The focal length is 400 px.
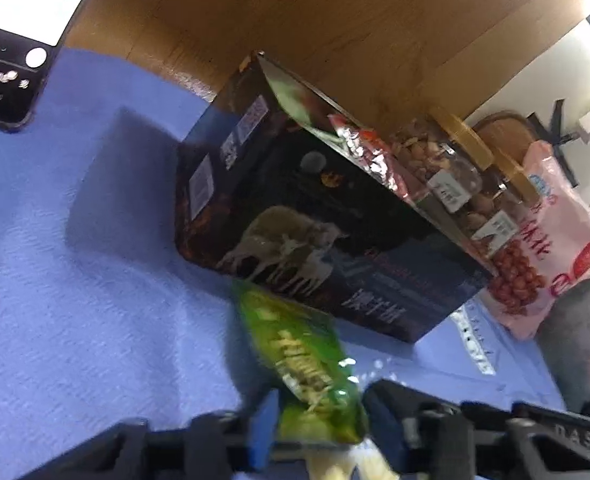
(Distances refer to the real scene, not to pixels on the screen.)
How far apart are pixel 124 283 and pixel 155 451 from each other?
80 mm

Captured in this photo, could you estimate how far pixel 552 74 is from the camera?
42.4 centimetres

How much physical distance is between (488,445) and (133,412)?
0.107m

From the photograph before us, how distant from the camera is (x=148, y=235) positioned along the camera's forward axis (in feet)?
0.580

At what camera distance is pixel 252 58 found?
228 mm

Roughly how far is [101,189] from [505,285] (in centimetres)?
52.4

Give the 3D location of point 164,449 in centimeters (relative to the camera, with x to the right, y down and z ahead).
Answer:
(-3.3, 5.0, 8.5)

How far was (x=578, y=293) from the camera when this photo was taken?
63.3 centimetres

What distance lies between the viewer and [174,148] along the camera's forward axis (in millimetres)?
248

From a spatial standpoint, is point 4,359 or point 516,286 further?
point 516,286

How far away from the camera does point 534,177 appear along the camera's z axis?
47.5 centimetres

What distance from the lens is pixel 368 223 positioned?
19.6 cm

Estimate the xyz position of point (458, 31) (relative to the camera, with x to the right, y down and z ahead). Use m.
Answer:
(0.168, -0.233, 0.366)

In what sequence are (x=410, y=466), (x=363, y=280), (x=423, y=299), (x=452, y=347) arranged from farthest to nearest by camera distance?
(x=452, y=347) → (x=423, y=299) → (x=363, y=280) → (x=410, y=466)

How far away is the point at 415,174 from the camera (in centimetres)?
38.3

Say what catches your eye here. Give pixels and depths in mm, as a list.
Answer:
- open dark box [321, 213]: 185 mm
- blue cloth [25, 282]: 116 mm
- green snack packet [298, 357]: 164 mm
- pink bag [551, 255]: 479 mm

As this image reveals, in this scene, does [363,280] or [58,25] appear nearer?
[58,25]

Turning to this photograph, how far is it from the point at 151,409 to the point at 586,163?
0.725 metres
